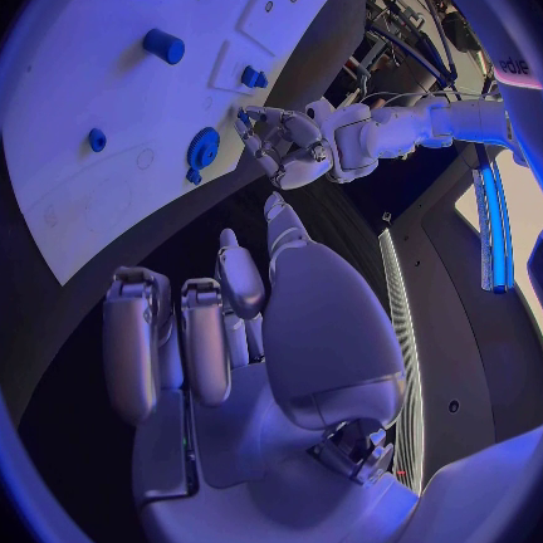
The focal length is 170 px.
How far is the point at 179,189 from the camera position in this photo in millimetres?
251

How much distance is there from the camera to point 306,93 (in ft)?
1.314

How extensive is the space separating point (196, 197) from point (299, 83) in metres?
0.348

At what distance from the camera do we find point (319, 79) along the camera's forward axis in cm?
39.1

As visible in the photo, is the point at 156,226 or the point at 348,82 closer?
the point at 156,226

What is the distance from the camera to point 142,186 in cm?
17.5

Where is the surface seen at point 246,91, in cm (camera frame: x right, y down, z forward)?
(-4.1, -22.9, 20.9)

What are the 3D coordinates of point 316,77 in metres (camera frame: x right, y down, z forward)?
(0.130, -0.459, 0.361)

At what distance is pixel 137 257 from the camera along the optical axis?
10.08 inches

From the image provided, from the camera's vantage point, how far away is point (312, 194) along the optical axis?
161.6 cm

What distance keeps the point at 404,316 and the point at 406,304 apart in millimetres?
137

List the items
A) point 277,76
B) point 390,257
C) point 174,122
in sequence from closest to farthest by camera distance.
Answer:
point 174,122 < point 277,76 < point 390,257

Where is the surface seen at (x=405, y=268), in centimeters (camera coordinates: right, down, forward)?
(196.6, -1.6, 203.3)

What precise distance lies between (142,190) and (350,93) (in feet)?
6.011

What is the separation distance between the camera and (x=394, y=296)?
6.500 ft

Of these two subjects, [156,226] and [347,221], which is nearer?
[156,226]

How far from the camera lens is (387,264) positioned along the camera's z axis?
7.738ft

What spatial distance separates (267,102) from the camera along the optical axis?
0.292 metres

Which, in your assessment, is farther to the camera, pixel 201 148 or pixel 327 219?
pixel 327 219

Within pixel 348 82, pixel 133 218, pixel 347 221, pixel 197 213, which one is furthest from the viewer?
pixel 347 221

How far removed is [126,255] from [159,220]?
0.075 metres

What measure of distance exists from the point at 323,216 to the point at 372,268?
985 mm

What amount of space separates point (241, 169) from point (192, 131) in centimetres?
26.5
